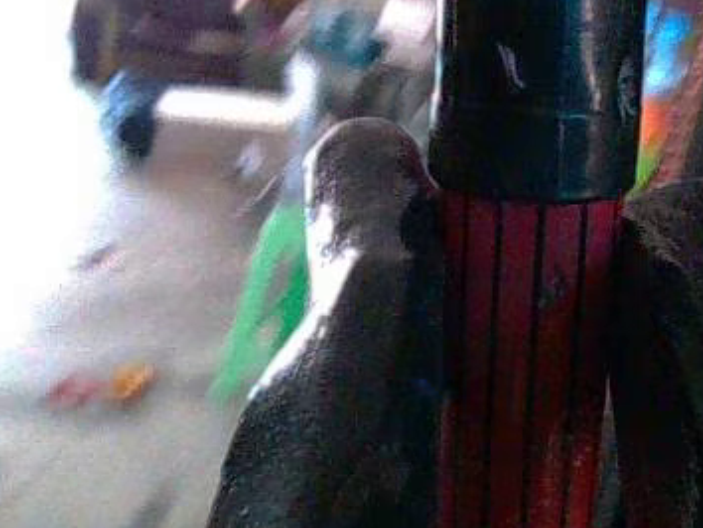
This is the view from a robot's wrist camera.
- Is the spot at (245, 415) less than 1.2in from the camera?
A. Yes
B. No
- B. No
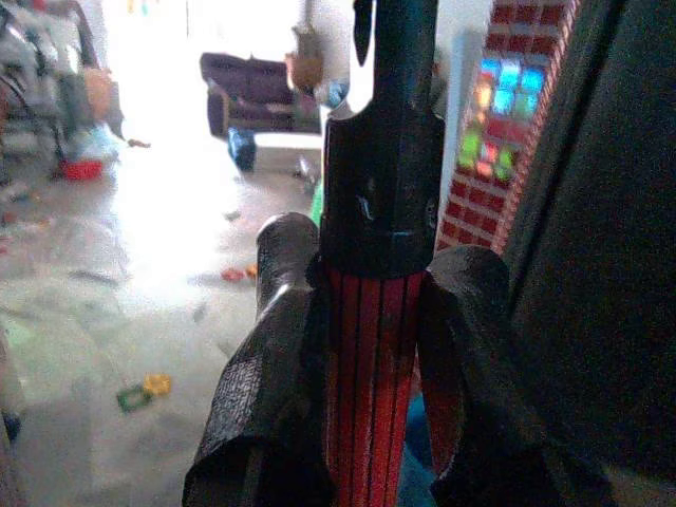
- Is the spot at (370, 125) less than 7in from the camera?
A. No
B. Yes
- B. Yes
